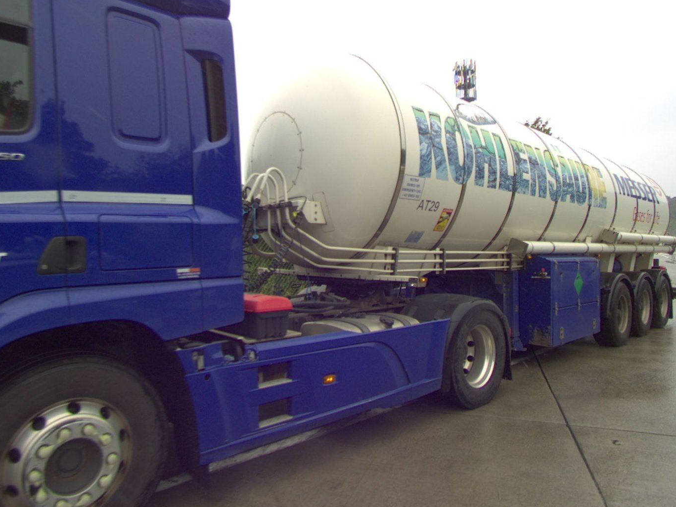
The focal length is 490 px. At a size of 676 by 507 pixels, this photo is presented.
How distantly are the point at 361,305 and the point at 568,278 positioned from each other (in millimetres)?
3350

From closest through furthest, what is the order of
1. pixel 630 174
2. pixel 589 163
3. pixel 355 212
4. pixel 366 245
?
pixel 355 212 < pixel 366 245 < pixel 589 163 < pixel 630 174

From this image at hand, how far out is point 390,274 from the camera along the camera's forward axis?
14.6 feet

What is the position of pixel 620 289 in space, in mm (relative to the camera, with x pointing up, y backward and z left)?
(-540, -7714, -4403)

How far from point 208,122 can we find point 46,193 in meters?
1.00

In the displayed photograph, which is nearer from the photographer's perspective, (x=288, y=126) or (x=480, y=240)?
(x=288, y=126)

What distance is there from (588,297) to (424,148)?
13.1ft

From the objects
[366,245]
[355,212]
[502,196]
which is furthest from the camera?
[502,196]

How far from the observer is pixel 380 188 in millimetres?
4226

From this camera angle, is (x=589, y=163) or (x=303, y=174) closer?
(x=303, y=174)

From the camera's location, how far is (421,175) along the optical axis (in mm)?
4452

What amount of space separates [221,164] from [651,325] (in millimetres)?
9802

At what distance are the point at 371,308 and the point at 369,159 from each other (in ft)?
4.90

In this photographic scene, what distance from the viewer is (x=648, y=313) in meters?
9.06

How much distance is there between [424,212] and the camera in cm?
470

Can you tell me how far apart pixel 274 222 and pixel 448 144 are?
1.83 metres

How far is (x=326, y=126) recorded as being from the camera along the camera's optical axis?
424 centimetres

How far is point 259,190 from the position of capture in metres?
4.59

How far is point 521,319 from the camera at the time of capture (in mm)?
6469

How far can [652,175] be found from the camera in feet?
34.6

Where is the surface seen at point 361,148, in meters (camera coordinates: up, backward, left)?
(0.86, -4.16, -0.20)

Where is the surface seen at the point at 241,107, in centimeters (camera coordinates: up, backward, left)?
(85, -295, 58)

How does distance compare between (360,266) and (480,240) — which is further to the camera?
(480,240)
